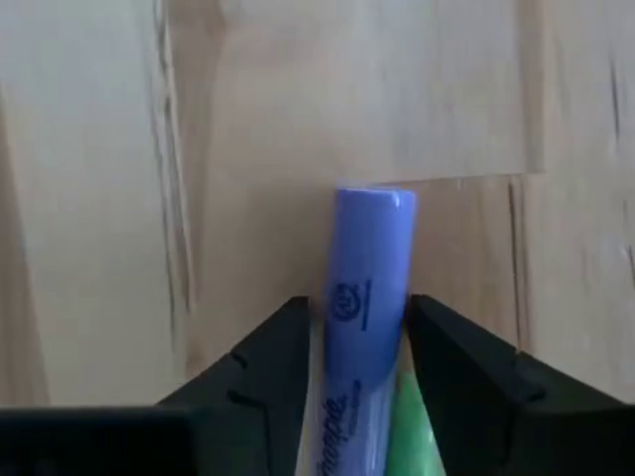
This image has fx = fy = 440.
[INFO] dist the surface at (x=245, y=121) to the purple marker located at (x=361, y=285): 4.8 cm
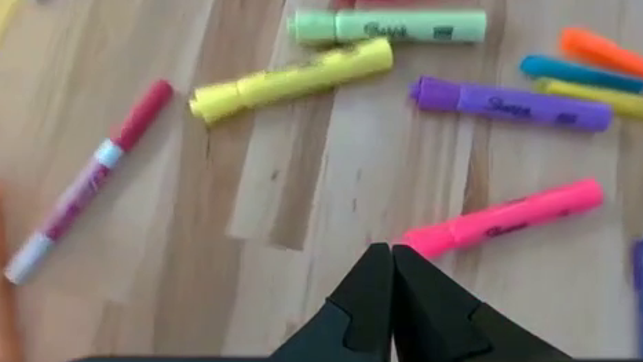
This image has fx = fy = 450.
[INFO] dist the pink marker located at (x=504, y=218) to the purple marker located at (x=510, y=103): 6.9 cm
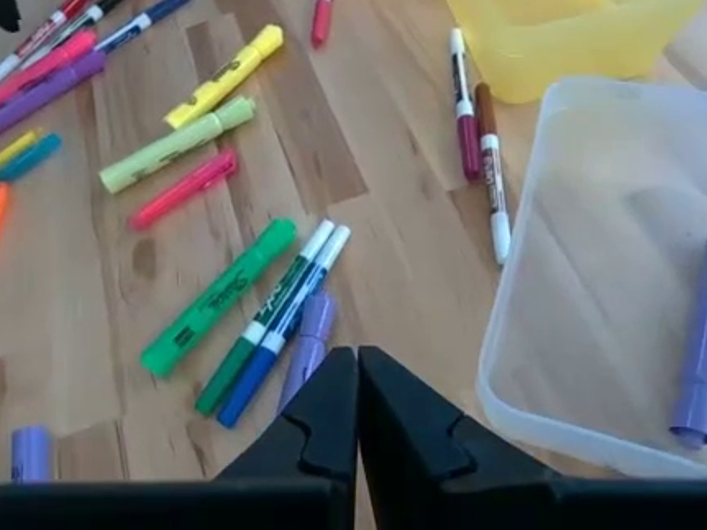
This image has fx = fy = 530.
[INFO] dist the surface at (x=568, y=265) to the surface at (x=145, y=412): 25.0 cm
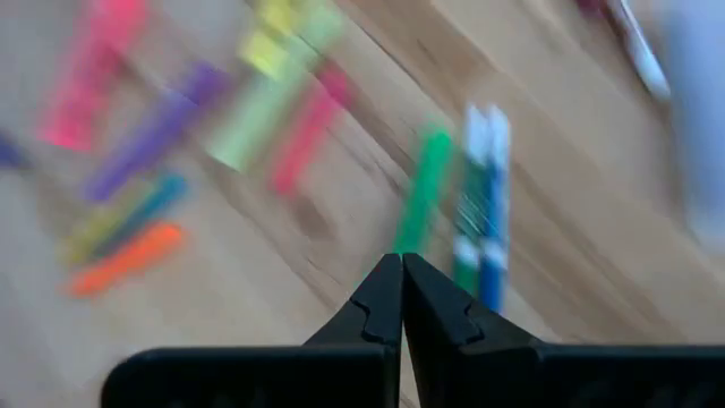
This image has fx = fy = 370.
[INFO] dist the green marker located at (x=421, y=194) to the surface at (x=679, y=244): 15.0 cm
